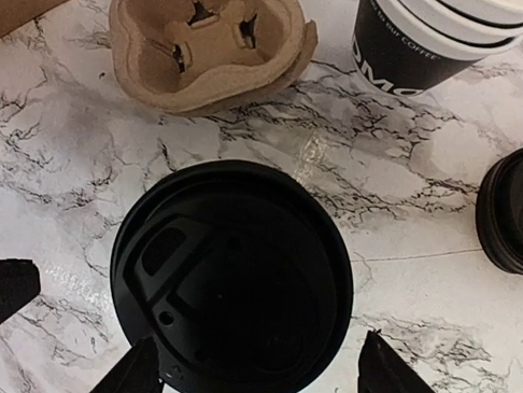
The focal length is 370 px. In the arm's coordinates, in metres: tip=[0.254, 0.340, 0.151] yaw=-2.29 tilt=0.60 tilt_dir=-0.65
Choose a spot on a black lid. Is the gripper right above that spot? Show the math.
Black lid: at (231, 269)
Where the gripper would land: (260, 342)
Error right in the picture: about -0.008 m
Error up in the picture: about 0.024 m
Picture right, in the arm's axes = (cos(yaw), sin(yaw)) = (cos(-2.29), sin(-2.29)) = (-0.659, -0.752)
Picture up, in the arm's axes = (-sin(yaw), cos(yaw)) = (0.752, -0.659)
Move = error right * picture right + error up * picture up = -0.008 * (-0.659, -0.752) + 0.024 * (0.752, -0.659) = (0.023, -0.010) m
Goal = tip + move = (0.254, 0.340) + (0.023, -0.010) = (0.277, 0.330) m
Length of the move = sqrt(0.023^2 + (-0.010)^2) = 0.025 m
Lined up (within 0.02 m)? 0.025 >= 0.02, so no
